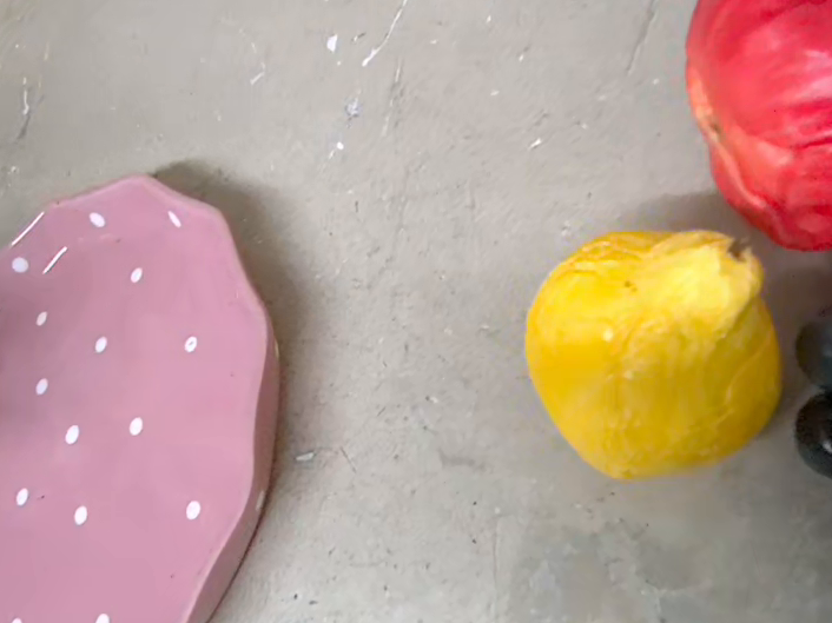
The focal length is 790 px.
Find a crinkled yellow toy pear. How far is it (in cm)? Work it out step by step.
Location: (653, 357)
Opposite edges: (531, 378), (772, 322)
Size in the image = √((772 - 531)² + (378 - 322)²) = 247 px
Actual size ≈ 5.4 cm
Distance = focal length × actual size / size in the image = 790 × 5.4 / 247 = 17.3 cm
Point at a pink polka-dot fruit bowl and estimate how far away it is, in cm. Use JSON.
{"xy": [80, 455], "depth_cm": 30.2}
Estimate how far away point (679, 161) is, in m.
0.235
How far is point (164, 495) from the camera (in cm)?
27.5
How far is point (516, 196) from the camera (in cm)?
25.8
